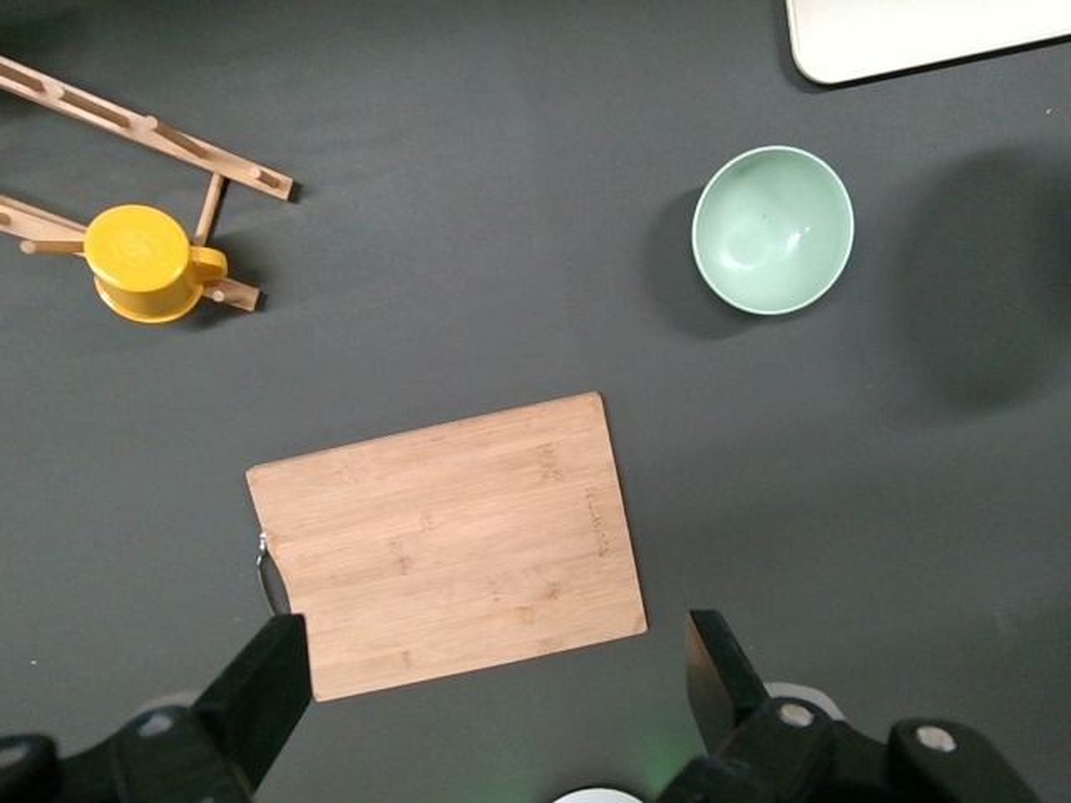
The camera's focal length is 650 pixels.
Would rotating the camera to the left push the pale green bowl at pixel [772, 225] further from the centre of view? yes
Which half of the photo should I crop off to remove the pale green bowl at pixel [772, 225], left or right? right
